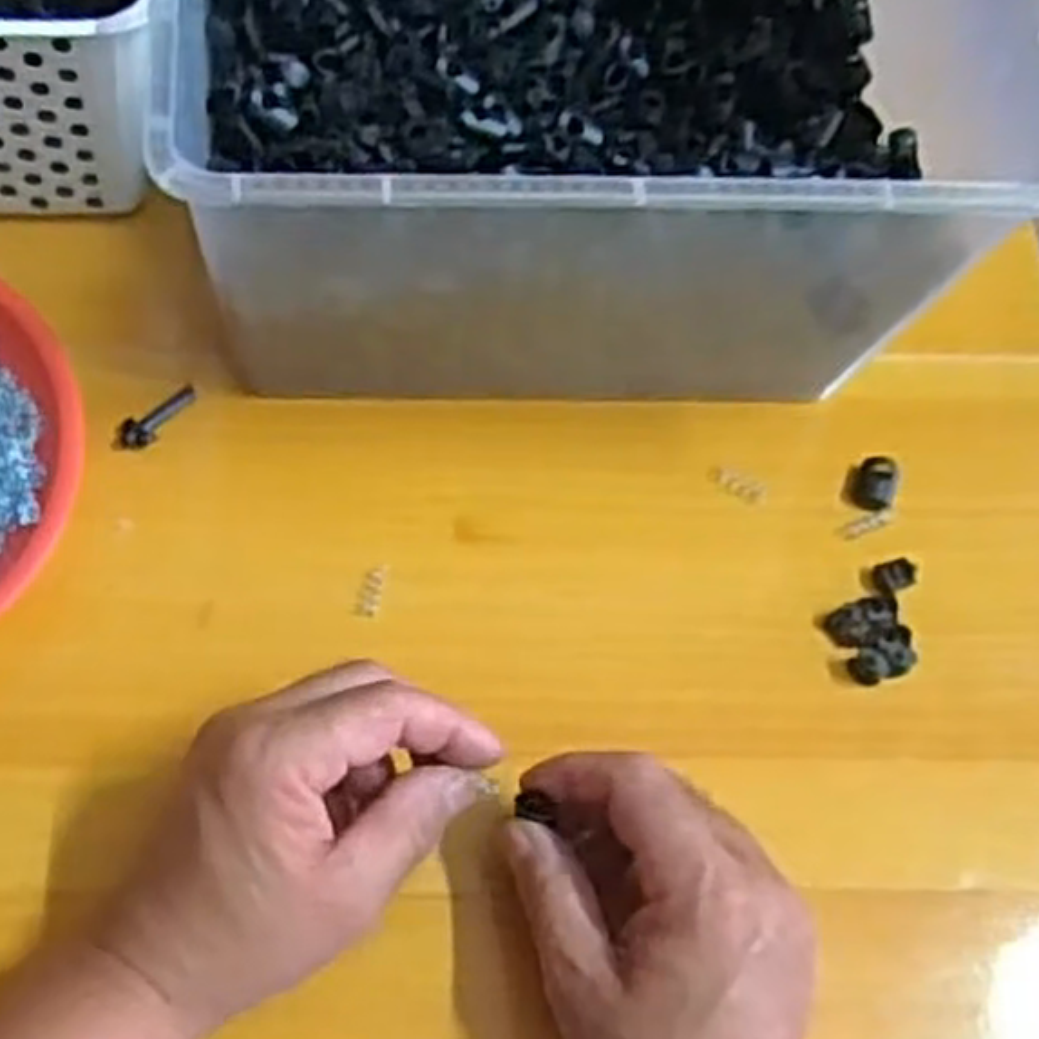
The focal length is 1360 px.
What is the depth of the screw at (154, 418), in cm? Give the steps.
Edges: (114, 446), (196, 399)
True size ≈ 3.7 cm
Size in pixels = √((196 − 114)² + (446 − 399)²) = 95 px
Depth = focal length × true size / size in pixels = 1360 × 3.7 / 95 = 53.0 cm
